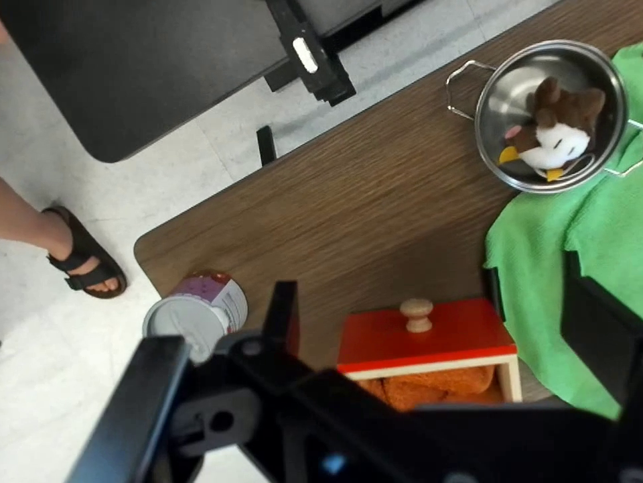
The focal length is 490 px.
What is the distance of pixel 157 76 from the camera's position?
322mm

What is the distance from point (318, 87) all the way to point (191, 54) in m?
0.088

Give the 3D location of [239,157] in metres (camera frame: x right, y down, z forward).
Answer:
(-0.187, -0.191, 1.142)

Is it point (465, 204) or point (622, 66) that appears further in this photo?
point (465, 204)

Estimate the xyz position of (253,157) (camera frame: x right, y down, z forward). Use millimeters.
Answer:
(-154, -192, 1135)

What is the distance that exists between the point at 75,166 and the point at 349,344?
1063 millimetres

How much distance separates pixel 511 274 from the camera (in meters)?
0.375

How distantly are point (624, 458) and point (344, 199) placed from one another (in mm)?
329

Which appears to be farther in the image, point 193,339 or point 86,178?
point 86,178

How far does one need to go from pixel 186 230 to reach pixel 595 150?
31.4 cm

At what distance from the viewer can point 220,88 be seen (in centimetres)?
31.7

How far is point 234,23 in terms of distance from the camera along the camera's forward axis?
304 mm

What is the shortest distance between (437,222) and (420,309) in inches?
3.02

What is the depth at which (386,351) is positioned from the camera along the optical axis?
0.337 m

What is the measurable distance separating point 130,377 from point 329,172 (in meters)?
0.298

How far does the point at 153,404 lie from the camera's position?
95mm

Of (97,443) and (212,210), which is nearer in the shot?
(97,443)

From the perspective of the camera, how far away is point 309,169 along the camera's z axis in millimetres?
389

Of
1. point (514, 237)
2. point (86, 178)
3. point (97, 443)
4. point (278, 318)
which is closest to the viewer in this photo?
point (97, 443)

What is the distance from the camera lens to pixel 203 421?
0.371 ft

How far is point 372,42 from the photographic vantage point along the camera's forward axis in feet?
3.253

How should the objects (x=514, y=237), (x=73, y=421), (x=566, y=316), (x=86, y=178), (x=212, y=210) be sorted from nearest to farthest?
(x=566, y=316) < (x=514, y=237) < (x=212, y=210) < (x=86, y=178) < (x=73, y=421)

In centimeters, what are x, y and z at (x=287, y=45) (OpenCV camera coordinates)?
(-1.9, -11.0, 27.9)
